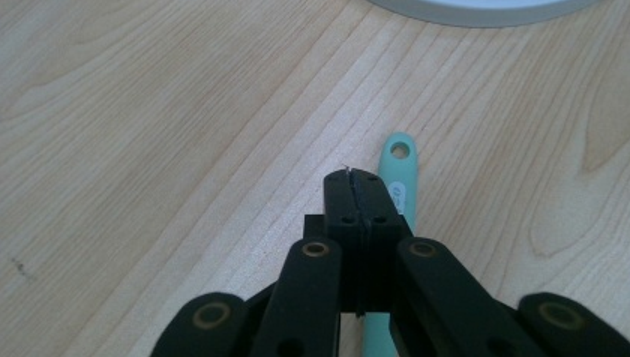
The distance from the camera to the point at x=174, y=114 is 155 mm.
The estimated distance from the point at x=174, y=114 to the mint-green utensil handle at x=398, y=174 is 107 mm.
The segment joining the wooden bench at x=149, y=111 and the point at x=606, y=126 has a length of 205 mm.
